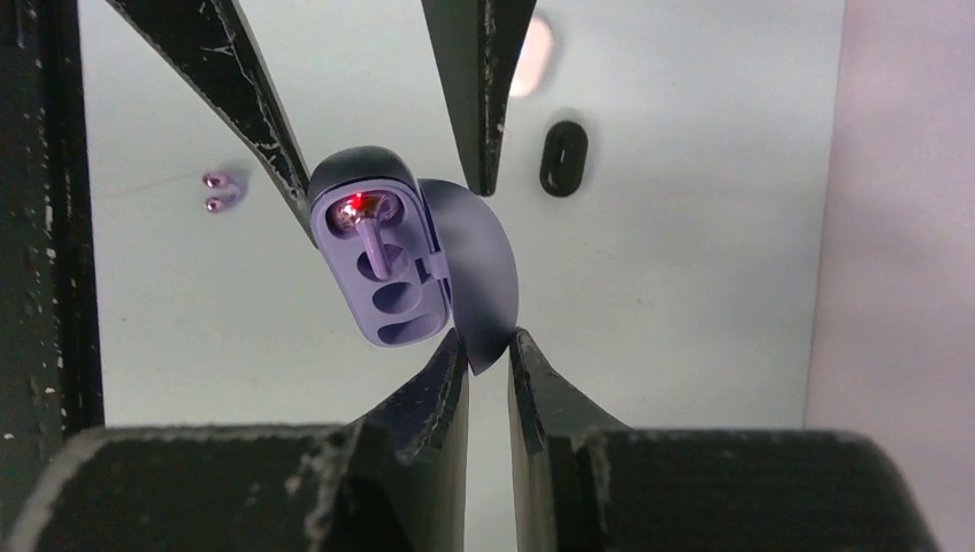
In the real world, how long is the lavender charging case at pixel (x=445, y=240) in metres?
0.066 m
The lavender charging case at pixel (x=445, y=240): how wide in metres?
0.045 m
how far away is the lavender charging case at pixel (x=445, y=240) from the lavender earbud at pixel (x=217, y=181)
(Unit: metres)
0.313 m
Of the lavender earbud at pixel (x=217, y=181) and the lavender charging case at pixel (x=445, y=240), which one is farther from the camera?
the lavender earbud
